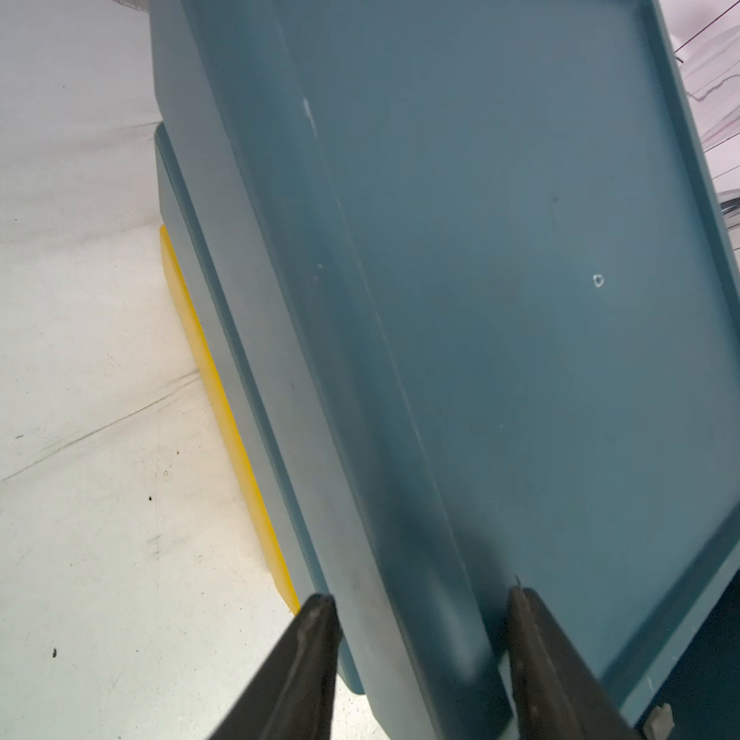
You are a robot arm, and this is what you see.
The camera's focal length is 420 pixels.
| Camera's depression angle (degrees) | 63 |
